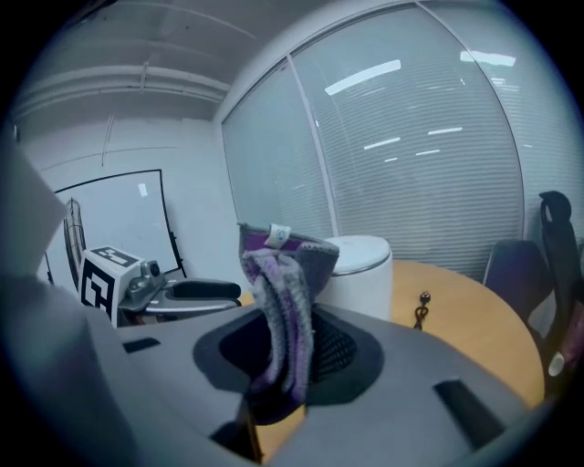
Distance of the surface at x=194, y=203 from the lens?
128.0 centimetres.
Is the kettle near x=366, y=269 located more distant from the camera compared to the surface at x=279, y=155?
no
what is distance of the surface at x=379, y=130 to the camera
Around 53.0 centimetres.
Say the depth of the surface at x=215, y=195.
About 141.4 centimetres from the camera.
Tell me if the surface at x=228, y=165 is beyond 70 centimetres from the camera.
yes
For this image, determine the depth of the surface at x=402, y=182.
Roughly 53.3 centimetres.
